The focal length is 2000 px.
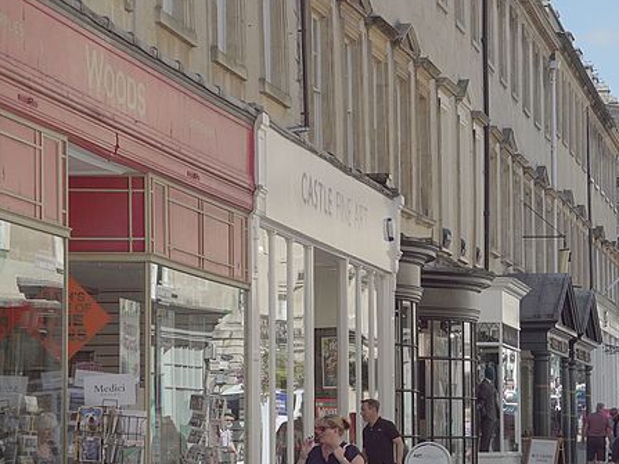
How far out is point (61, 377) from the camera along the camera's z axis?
1392cm

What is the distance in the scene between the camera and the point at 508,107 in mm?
43262

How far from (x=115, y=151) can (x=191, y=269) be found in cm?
261

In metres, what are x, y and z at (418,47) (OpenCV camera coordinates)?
(1.73, -2.92, 31.63)

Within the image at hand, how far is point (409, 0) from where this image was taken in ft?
104

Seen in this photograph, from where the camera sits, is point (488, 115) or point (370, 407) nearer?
point (370, 407)

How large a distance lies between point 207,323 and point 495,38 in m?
24.1

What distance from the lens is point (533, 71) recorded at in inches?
1896

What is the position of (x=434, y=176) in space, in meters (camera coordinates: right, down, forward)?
(2.07, -0.92, 33.15)

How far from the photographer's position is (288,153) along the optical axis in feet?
68.2

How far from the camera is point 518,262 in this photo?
4459 centimetres

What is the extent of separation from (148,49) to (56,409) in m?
3.22

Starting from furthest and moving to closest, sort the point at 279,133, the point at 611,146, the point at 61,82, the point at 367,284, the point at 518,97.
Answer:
1. the point at 611,146
2. the point at 518,97
3. the point at 367,284
4. the point at 279,133
5. the point at 61,82

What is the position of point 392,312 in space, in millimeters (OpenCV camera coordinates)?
(1108, 1071, 26579)

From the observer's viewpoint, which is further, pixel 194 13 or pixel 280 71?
pixel 280 71

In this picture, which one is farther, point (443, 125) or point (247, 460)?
point (443, 125)

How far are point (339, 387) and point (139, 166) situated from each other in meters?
8.54

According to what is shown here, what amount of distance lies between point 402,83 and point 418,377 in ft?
15.5

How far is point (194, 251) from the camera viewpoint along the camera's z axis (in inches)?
685

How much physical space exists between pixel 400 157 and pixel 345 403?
26.2ft

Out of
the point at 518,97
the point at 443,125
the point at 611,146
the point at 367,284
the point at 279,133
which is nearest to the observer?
the point at 279,133

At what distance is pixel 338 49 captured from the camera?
26.2m

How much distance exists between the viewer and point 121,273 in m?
16.1
